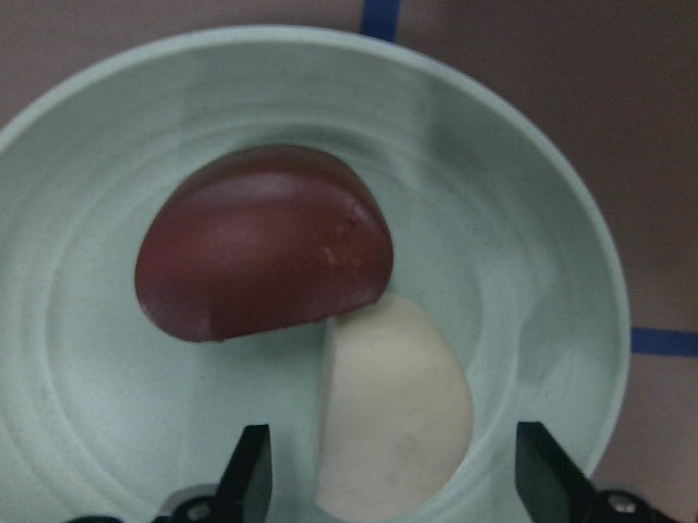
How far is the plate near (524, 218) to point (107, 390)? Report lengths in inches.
Around 5.5 inches, point to point.
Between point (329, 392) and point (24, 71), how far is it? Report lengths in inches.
I'd say 4.6 inches.
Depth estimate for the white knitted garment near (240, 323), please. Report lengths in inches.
I can't tell, because I don't see any white knitted garment.
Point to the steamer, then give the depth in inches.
No steamer in view, so I can't say.
